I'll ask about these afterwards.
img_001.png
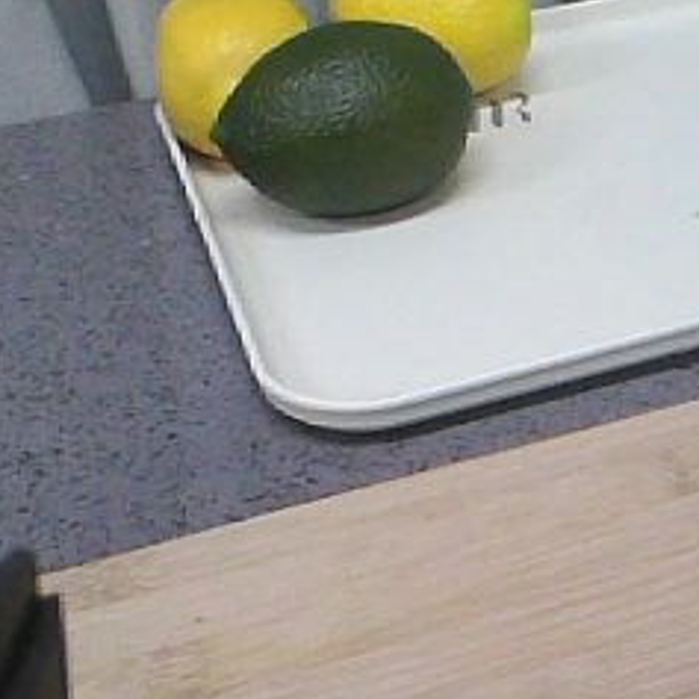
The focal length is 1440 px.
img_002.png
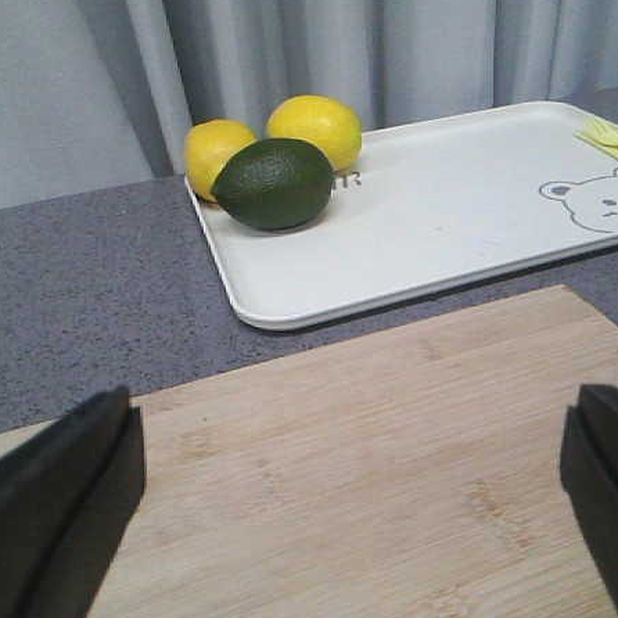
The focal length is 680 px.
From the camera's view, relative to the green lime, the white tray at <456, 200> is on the right.
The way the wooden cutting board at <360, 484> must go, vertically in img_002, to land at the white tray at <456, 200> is up.
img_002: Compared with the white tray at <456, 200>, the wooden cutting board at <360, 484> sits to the left in the photo.
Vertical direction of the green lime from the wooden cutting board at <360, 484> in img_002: up
